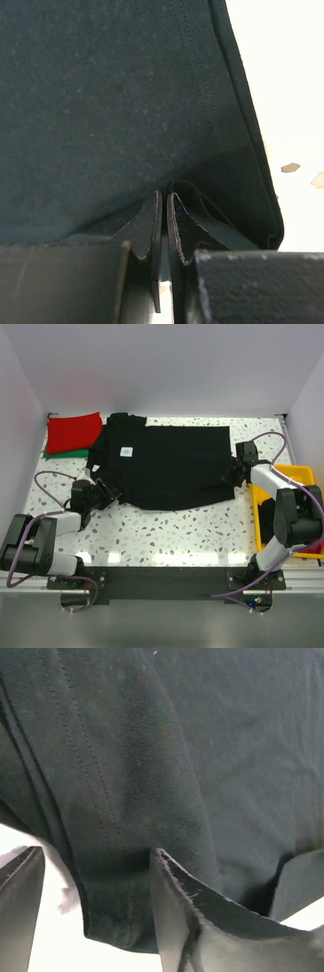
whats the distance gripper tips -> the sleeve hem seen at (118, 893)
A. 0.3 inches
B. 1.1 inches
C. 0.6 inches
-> B
